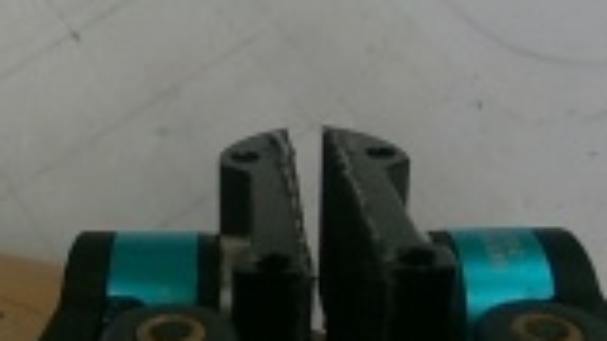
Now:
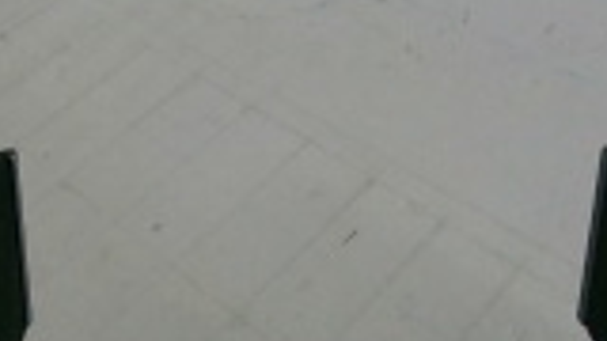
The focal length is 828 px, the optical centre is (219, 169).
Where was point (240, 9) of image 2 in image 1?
[477, 82]
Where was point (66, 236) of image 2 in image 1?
out of view
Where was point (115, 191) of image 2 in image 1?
out of view
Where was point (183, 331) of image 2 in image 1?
out of view
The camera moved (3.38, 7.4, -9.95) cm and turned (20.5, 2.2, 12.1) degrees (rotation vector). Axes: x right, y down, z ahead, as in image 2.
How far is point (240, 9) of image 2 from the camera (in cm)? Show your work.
Same point in image 1: (477, 82)
Lens distortion: small
Corrected for the turn = (477, 82) rotated by (-20.5, -2.2, -12.1) degrees = (454, 330)
Shift in y = 330 - 9 = 321 px
Pixels from centre = 330 - 169 = 161 px
Depth = (focal length * move down - pixels from centre * move ahead) / shift = (828 * 7.4 - 161 * (-9.95)) / 321 = (6127.2 - (-1601.95)) / 321 = 7729.15 / 321 = 24.1 cm
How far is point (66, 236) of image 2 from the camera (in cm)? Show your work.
Same point in image 1: out of view, so can't triangulate
Estimated depth ~ 19.4 cm
